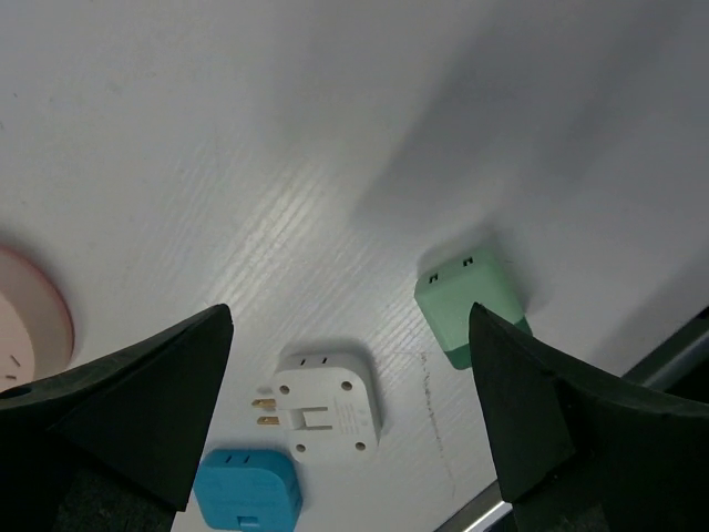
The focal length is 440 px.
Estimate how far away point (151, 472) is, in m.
0.10
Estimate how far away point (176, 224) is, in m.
0.23
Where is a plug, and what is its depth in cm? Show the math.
Location: (326, 409)
Endpoints: (274, 410), (377, 407)
Span in pixels = sqrt((377 - 274)**2 + (410 - 407)**2) = 103 px
Actual span ~ 5.9 cm
Depth = focal length * actual span / span in pixels = 440 * 5.9 / 103 = 25.2 cm
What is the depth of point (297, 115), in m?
0.21
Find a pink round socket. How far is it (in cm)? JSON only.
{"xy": [36, 320], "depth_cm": 24.5}
